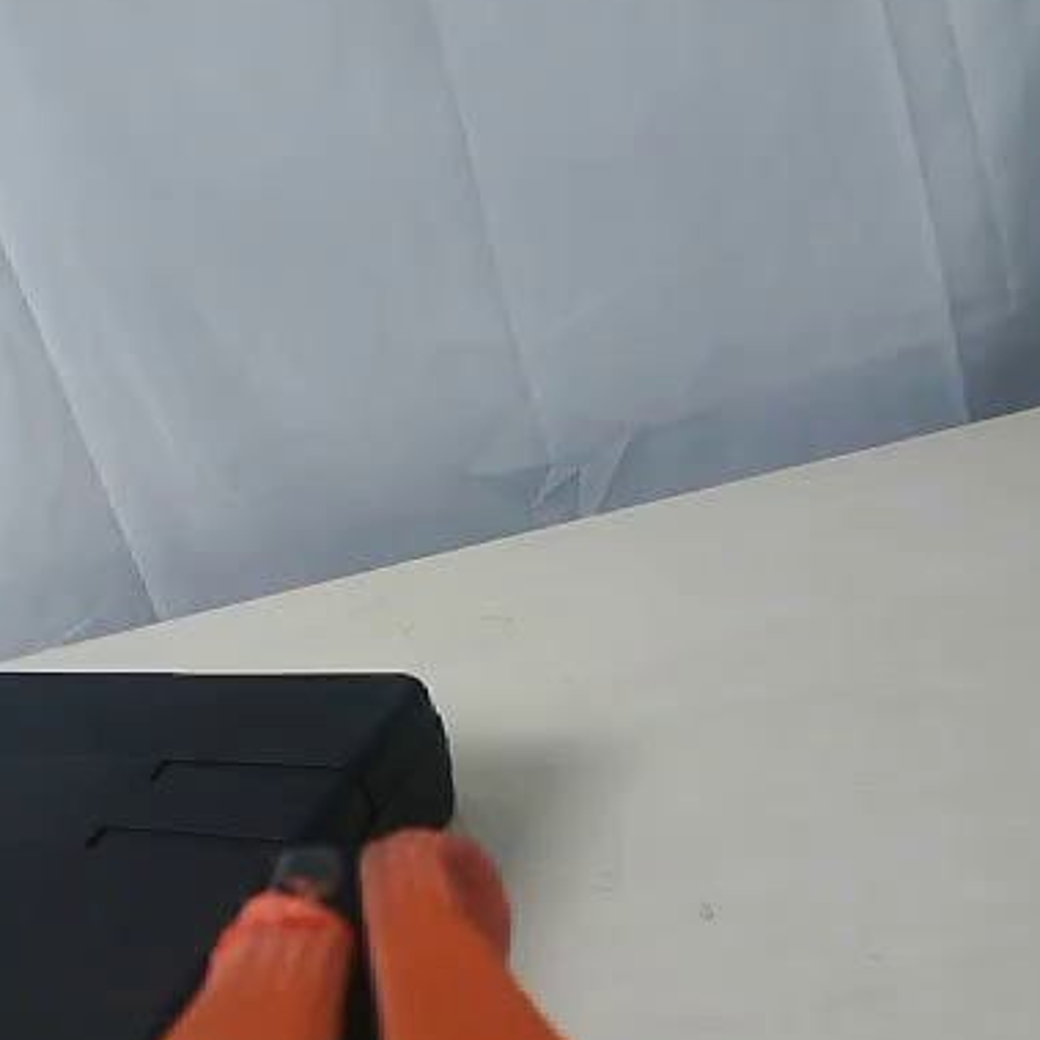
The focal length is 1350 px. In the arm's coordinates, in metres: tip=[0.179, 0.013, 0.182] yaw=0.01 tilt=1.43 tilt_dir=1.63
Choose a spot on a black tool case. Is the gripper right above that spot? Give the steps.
Black tool case: at (12, 857)
Where the gripper would land: below the image
Offset right in the image: about -0.153 m
Offset up in the image: about 0.233 m
Image right, in the arm's axes = (cos(yaw), sin(yaw)) = (cos(0.01), sin(0.01)) = (1.000, 0.010)
Image up, in the arm's axes = (-sin(yaw), cos(yaw)) = (-0.010, 1.000)
Move = offset right * image right + offset up * image up = -0.153 * (1.000, 0.010) + 0.233 * (-0.010, 1.000) = (-0.155, 0.231) m
Goal = tip + move = (0.179, 0.013) + (-0.155, 0.231) = (0.024, 0.244) m
Distance to move = sqrt((-0.155)^2 + 0.231^2) = 0.278 m
Lined up (within 0.02 m)? 0.278 >= 0.02, so no
